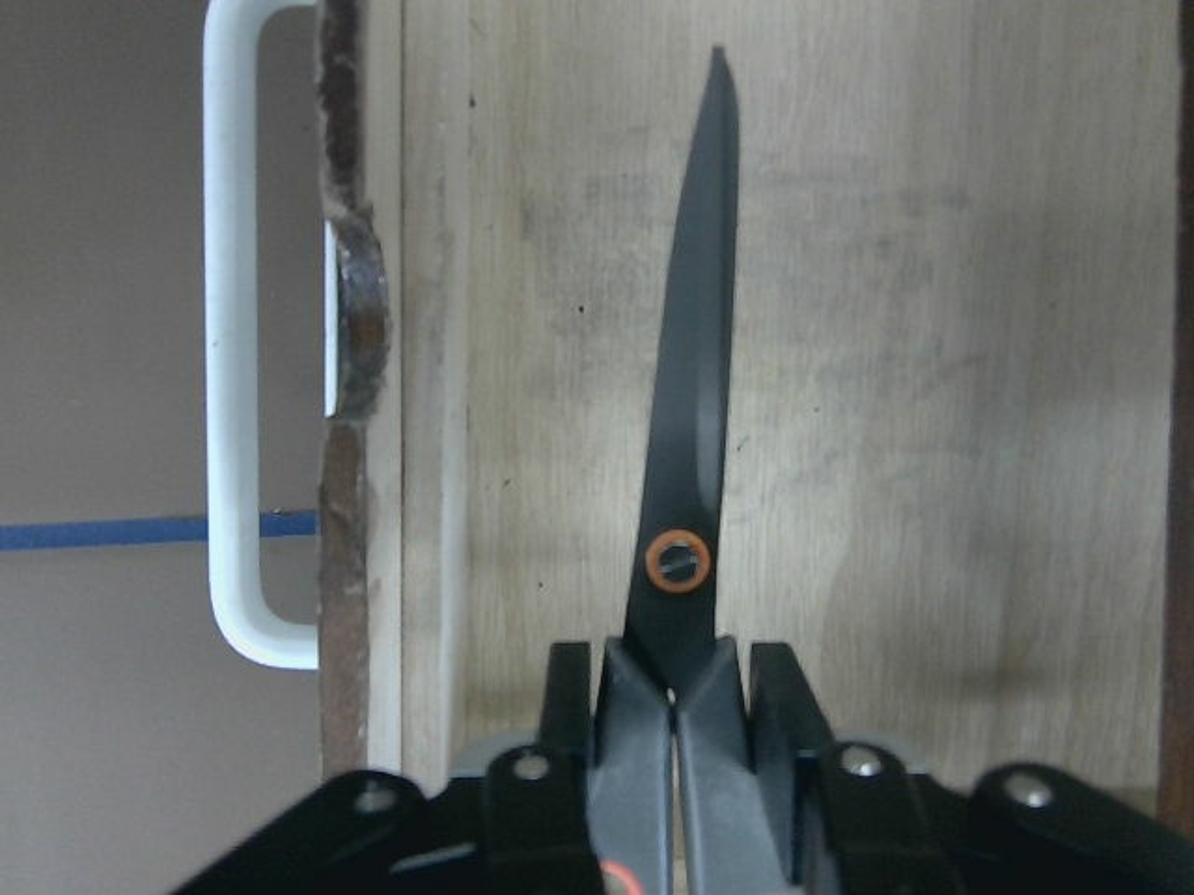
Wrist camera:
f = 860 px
Query: Kindly provide the distance between the blade at (668, 625) and the handle at (258, 634). Answer in a sentence.
Result: The straight-line distance between the blade at (668, 625) and the handle at (258, 634) is 11.3 cm.
Query: Do you know how wide the blade is? Tell me briefly.
Result: Measured across, the blade comes to 1.2 cm.
Query: Which has more distance from the camera: the handle or the blade? Answer in a sentence.
Result: Of the pair the blade and the handle, the one farther out is the handle.
Query: How long does the blade measure from end to end? Answer in a sentence.
Result: The span of the blade along its longest direction is 9.5 cm.
